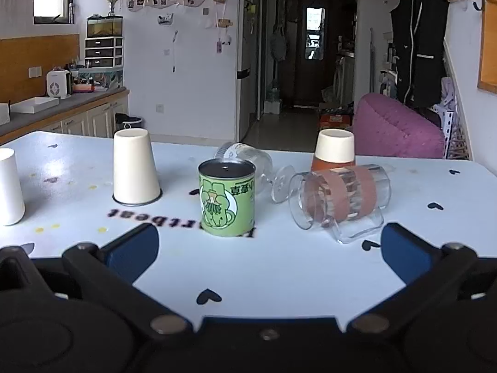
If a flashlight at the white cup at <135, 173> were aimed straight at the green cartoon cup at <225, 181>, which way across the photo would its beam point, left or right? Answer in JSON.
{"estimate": "right"}
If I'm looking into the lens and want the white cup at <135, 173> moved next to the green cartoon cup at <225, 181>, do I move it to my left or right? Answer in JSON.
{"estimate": "left"}
